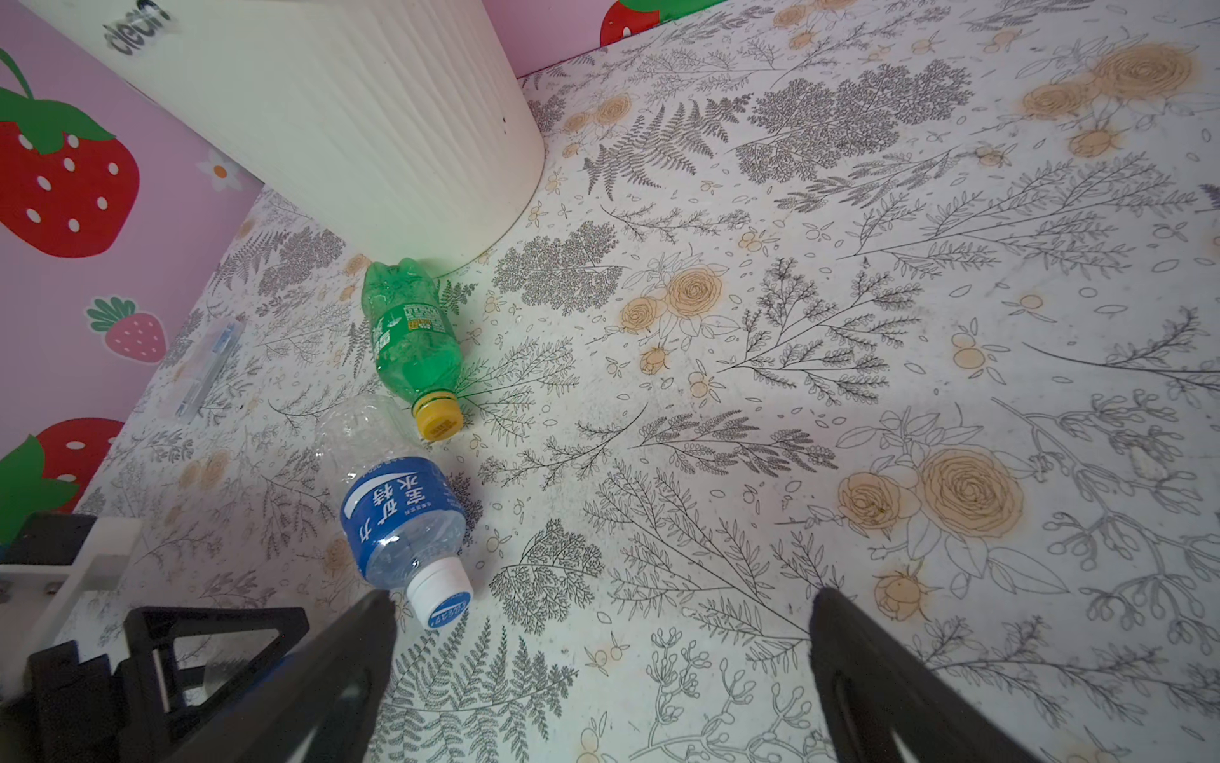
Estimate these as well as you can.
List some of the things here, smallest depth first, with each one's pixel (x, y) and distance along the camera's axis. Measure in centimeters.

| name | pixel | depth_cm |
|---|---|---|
| clear plastic water bottle | [403, 522] | 24.0 |
| white trash bin | [404, 128] | 30.7 |
| green plastic bottle | [417, 352] | 30.8 |

